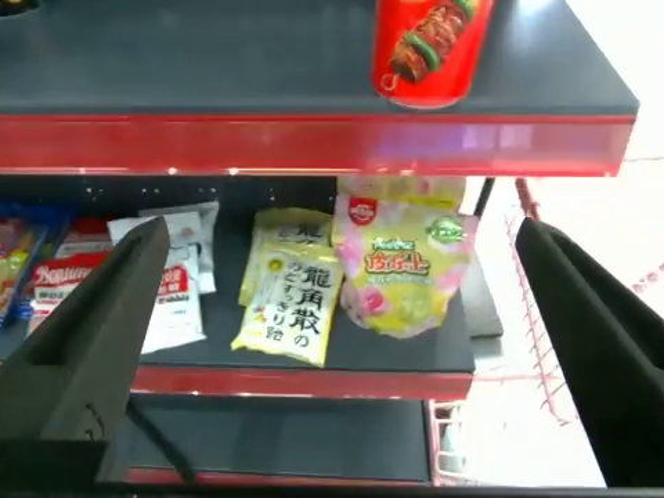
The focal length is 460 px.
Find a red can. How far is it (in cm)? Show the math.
Location: (428, 29)
Opposite edges: (375, 53), (479, 53)
Size in pixels = 479 - 375 = 104 px
True size ≈ 6.1 cm
Distance from the camera = focal length * true size / size in pixels = 460 * 6.1 / 104 = 27.0 cm
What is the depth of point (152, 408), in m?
0.993
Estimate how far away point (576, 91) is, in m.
0.297
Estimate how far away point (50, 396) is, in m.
0.071
